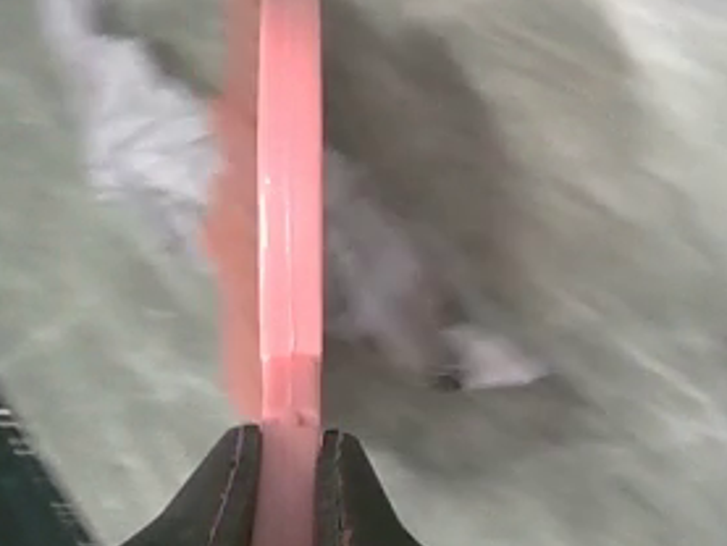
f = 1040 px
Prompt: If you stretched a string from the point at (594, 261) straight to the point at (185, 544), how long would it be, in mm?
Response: 144

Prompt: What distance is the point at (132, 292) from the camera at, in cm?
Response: 29

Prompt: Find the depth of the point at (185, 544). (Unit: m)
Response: 0.09

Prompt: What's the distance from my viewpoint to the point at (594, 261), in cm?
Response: 22

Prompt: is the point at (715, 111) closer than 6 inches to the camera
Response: No

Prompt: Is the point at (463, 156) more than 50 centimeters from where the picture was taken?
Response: No

